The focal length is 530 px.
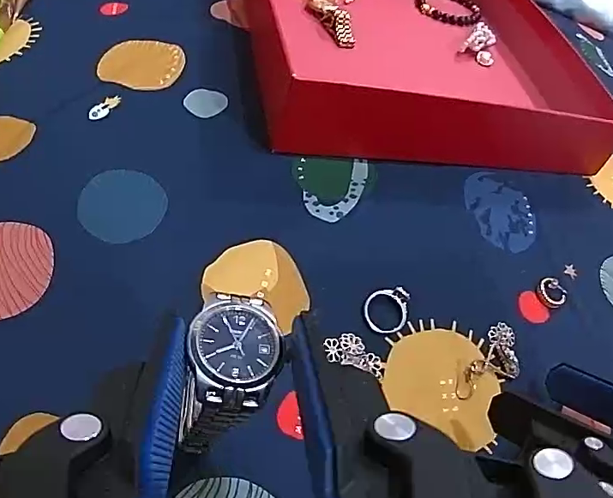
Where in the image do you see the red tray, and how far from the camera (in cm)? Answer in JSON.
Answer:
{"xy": [441, 140], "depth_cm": 28.0}

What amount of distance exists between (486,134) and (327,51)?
123 millimetres

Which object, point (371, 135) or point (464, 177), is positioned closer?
point (371, 135)

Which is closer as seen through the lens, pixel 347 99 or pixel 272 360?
pixel 272 360

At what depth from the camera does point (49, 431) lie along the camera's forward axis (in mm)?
75

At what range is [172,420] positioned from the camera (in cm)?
9.3

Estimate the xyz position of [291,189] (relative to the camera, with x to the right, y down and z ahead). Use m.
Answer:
(-0.007, -0.029, 0.256)

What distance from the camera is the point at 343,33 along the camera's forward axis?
344 mm

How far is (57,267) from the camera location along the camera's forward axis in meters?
0.20

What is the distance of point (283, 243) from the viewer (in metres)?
0.24

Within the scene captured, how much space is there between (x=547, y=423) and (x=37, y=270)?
20.5 cm

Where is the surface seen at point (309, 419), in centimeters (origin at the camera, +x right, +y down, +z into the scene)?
(0.1, 3.2, 9.6)

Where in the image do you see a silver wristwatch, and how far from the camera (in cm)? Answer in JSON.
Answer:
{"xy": [233, 363], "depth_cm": 11.5}

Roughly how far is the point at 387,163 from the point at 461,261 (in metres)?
0.07

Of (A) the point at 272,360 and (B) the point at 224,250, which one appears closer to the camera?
(A) the point at 272,360

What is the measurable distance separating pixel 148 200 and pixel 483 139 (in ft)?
0.61

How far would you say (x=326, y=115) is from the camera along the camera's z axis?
0.25m

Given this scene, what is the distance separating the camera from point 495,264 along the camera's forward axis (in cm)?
26.7

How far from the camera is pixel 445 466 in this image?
0.248 feet
